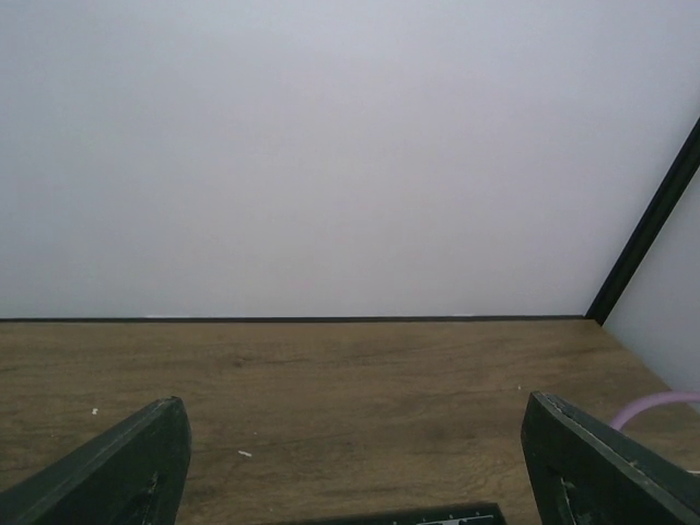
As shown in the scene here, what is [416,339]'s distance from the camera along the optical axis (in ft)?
2.395

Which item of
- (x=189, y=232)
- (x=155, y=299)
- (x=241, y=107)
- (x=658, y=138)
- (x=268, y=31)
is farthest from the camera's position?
(x=658, y=138)

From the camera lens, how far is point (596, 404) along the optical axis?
0.673 m

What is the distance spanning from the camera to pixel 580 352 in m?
0.786

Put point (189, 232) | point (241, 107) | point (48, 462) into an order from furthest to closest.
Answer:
point (189, 232) → point (241, 107) → point (48, 462)

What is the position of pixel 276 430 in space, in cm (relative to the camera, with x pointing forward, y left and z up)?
(52.1, 9.5, -20.0)

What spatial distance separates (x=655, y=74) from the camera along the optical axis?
0.674 meters

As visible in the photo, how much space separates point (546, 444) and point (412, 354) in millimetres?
621

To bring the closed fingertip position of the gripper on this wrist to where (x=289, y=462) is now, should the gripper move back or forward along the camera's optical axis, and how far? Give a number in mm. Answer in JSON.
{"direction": "forward", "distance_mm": 392}

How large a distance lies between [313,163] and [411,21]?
223mm

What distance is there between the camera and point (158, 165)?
1.832 feet

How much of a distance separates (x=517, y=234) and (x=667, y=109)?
1.039 ft

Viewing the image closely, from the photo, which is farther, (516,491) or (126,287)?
(126,287)

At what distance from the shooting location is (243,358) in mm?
616

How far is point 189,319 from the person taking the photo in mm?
676

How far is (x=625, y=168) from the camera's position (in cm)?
76.2

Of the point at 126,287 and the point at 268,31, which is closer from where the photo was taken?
the point at 268,31

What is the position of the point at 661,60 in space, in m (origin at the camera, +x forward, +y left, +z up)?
(0.663, -0.480, 0.322)

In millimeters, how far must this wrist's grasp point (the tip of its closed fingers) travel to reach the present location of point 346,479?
438

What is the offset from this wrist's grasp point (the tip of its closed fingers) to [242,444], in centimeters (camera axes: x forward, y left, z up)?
(39.9, 13.0, -17.2)

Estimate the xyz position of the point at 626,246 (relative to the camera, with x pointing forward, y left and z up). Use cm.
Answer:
(86.7, -55.5, 4.0)

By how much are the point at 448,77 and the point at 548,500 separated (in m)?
0.605

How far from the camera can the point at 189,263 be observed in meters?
0.644

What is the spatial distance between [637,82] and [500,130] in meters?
0.239

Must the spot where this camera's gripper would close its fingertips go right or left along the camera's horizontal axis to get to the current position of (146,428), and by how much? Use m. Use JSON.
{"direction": "left", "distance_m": 0.038}

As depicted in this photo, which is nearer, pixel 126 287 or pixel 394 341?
pixel 126 287

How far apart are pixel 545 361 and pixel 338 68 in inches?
23.00
